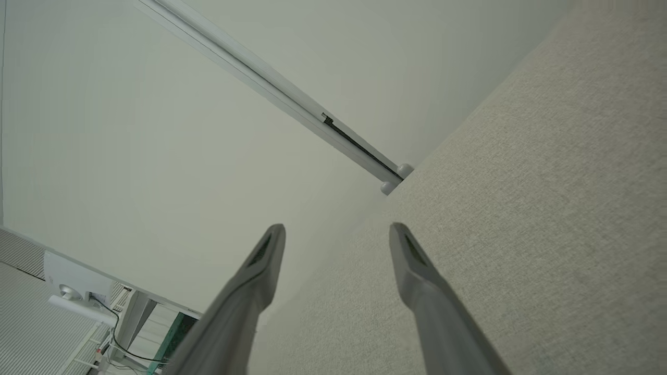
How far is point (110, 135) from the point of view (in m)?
0.728

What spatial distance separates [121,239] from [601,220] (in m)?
1.222

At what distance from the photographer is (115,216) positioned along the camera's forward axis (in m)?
0.874

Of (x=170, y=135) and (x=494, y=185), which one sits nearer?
(x=494, y=185)

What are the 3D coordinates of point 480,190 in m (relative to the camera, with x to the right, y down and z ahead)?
(0.143, 0.004, 0.247)

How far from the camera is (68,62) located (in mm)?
632

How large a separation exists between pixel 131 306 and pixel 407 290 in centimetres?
144.3

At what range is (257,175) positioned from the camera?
2.522 feet

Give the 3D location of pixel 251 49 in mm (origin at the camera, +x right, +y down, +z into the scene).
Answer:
(-190, -327, 609)

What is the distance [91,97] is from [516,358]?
985mm

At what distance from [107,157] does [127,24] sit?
1.304 ft

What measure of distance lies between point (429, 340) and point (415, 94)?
64.6 cm

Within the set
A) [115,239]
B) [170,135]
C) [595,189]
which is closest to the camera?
[595,189]

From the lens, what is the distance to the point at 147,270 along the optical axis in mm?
993

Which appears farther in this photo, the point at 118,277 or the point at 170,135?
the point at 118,277

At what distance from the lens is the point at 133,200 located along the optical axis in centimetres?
83.8

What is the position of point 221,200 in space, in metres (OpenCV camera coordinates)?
(-0.350, 0.045, 0.819)

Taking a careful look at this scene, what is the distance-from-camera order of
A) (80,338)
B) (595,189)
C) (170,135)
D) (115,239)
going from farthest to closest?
(80,338) → (115,239) → (170,135) → (595,189)

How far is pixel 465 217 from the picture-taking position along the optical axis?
0.243m

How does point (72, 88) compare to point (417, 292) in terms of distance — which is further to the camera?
point (72, 88)

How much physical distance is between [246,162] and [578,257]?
0.731m

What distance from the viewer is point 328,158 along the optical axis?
73.1 centimetres

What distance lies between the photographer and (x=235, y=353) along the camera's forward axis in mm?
62
